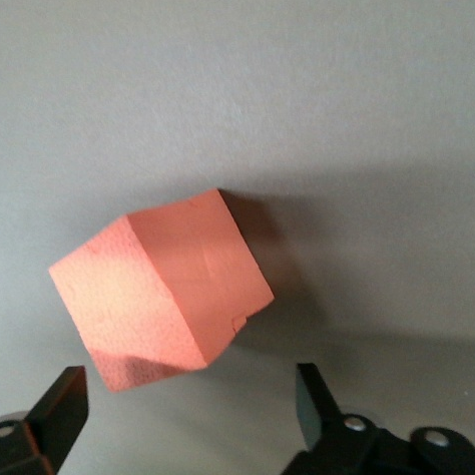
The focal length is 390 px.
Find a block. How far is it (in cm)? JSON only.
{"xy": [158, 292], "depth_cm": 13.1}
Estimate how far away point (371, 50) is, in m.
0.139
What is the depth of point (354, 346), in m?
0.165
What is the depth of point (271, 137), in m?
0.165
